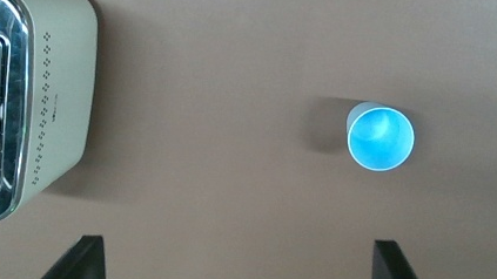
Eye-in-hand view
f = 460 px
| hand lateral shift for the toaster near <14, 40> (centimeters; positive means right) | -23.3 |
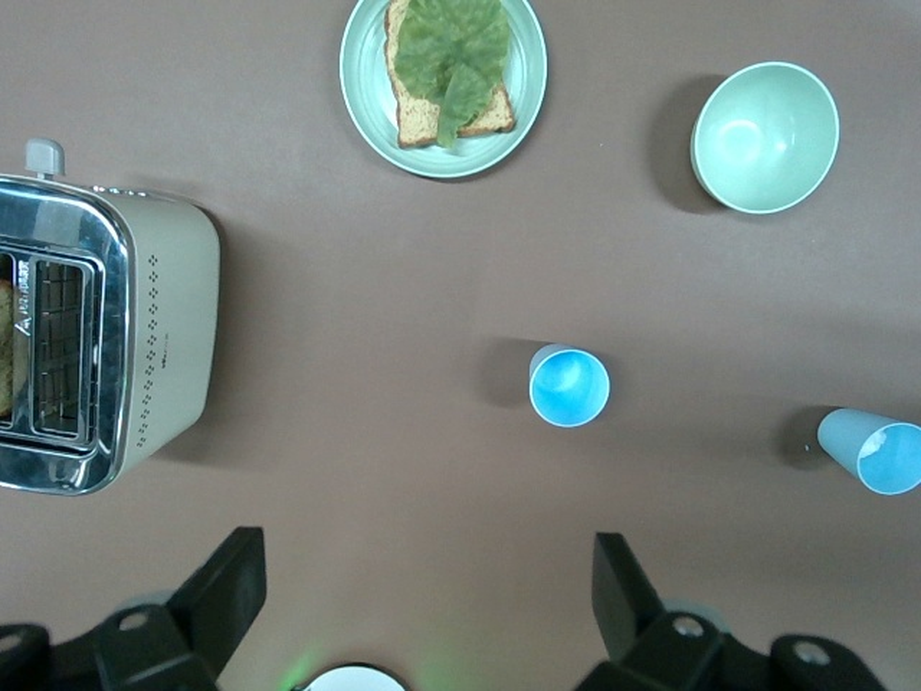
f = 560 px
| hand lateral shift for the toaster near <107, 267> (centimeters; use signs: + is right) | -26.2 |
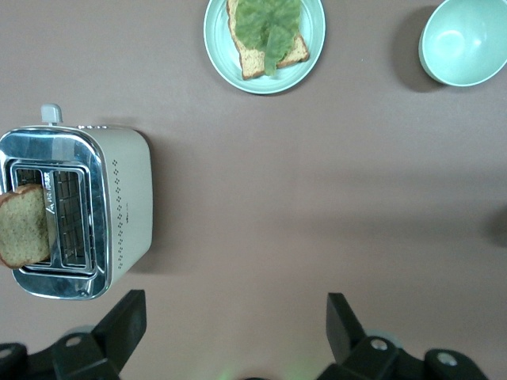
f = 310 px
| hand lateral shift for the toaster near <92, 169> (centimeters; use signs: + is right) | -20.9 |
